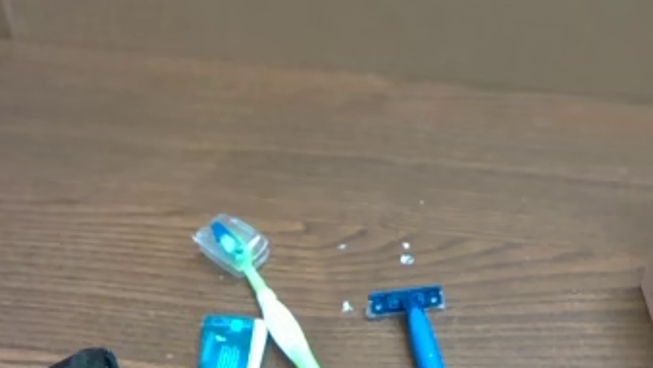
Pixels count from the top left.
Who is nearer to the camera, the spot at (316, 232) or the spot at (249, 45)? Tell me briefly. Should be the spot at (316, 232).
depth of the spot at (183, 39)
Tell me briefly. Roughly 638 mm from the viewpoint.
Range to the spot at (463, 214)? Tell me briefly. 416 mm or so.
